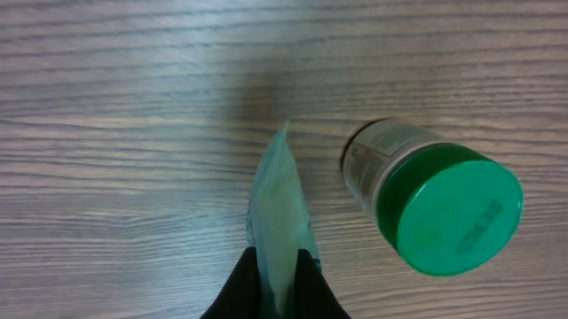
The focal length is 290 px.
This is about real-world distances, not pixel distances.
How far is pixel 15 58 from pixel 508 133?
13.18 inches

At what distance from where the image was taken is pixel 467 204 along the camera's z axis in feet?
0.442

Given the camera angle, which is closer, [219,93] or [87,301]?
[219,93]

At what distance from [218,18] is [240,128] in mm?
68

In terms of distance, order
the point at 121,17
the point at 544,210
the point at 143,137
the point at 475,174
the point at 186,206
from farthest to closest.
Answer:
the point at 544,210
the point at 186,206
the point at 143,137
the point at 121,17
the point at 475,174

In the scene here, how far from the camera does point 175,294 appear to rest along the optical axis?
9.25 inches

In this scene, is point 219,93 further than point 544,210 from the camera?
No

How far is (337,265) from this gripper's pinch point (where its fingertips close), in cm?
16.7

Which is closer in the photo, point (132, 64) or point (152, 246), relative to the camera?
point (132, 64)

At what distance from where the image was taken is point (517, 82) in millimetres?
207

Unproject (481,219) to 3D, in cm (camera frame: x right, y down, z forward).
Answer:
(9.7, 3.0, 13.9)

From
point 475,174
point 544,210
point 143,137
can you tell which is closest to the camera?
point 475,174

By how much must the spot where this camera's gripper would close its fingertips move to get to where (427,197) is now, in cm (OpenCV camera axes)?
(6.7, -1.7, 3.6)

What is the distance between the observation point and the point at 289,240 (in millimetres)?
82

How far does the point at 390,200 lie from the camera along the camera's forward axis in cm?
14.1

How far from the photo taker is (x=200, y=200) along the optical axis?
0.208 metres

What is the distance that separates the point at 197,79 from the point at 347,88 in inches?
3.84

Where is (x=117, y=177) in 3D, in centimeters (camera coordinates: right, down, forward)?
(-11.1, 1.3, 19.5)

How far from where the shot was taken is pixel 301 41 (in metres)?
0.179

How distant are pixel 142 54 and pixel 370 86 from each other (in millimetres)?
146

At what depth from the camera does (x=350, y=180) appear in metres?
0.192

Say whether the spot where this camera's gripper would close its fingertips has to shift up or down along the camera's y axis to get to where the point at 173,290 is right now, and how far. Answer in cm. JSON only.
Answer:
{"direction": "down", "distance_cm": 7.3}

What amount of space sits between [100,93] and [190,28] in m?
0.068

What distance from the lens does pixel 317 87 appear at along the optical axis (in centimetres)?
19.0

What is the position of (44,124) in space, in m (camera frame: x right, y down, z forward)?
(-0.147, -0.021, 0.177)

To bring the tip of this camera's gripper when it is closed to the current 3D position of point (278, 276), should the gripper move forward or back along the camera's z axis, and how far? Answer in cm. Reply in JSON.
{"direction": "back", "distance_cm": 2.0}

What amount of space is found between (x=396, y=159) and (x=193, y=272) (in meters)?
0.178
